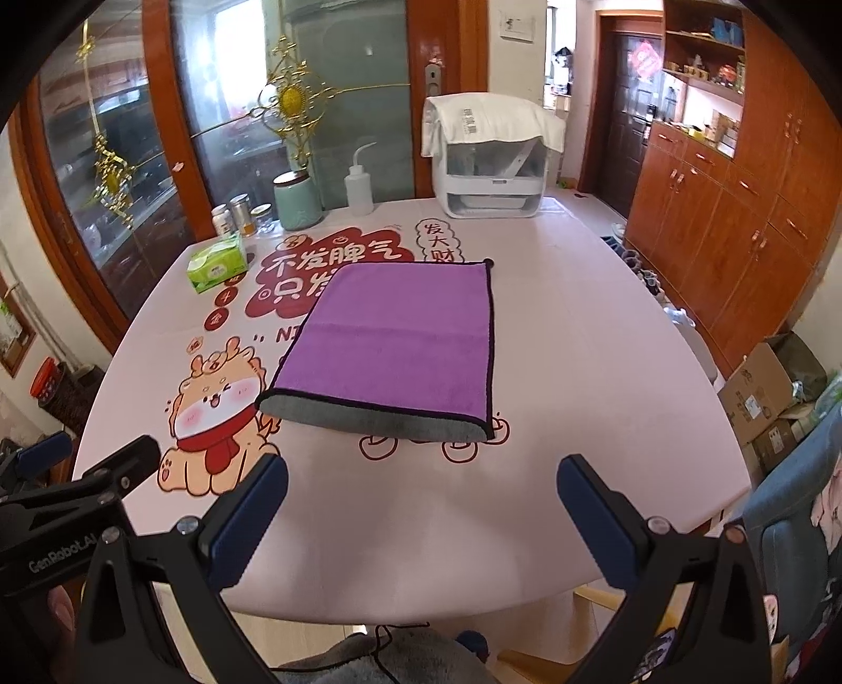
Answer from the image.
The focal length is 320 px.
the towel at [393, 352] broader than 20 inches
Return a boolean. false
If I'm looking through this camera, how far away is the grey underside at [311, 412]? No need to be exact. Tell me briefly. Close to 15 inches.
